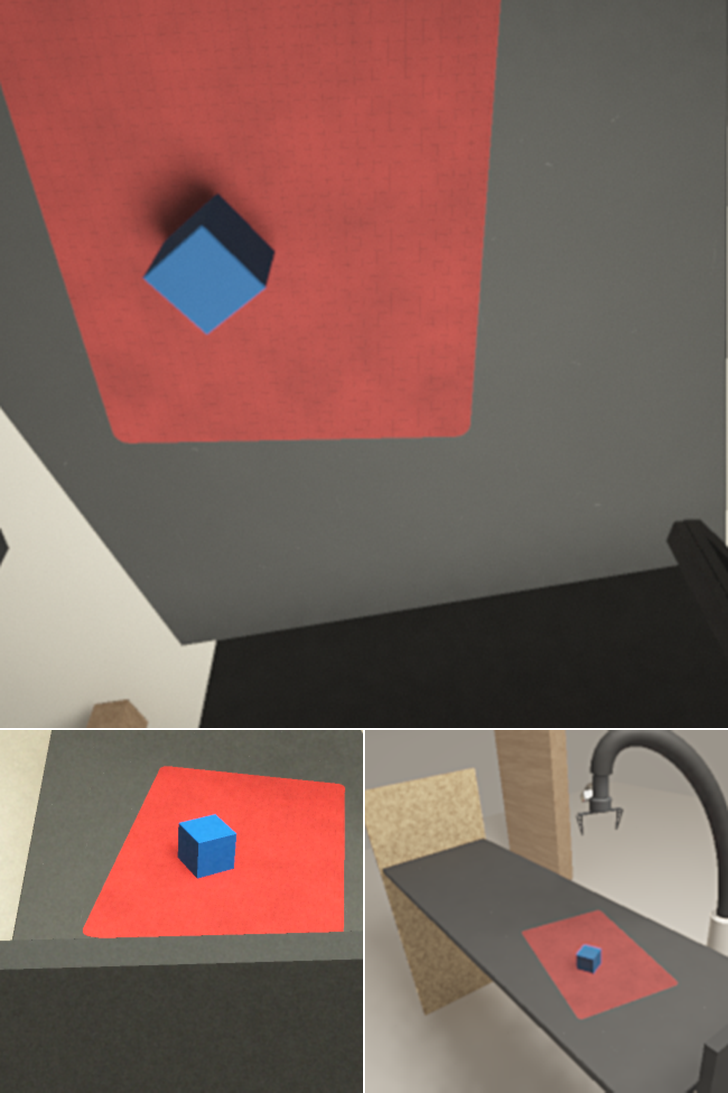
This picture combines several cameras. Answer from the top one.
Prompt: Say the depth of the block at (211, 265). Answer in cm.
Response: 39.7 cm

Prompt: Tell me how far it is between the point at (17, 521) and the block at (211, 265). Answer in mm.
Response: 1940 mm

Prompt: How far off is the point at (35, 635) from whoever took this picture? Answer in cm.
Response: 233.7 cm

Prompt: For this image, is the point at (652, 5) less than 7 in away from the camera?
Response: No

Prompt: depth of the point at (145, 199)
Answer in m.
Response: 0.429 m

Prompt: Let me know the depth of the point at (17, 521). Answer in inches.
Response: 78.6 in

